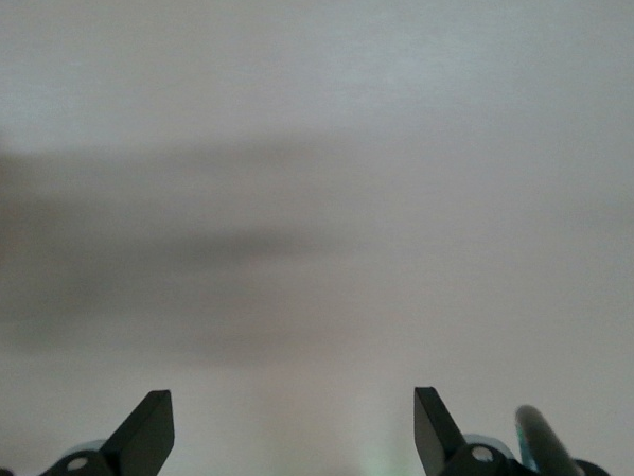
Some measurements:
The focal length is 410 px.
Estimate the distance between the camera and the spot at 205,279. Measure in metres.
0.545 m
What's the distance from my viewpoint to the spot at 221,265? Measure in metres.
0.538 m
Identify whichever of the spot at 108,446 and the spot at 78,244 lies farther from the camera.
the spot at 78,244
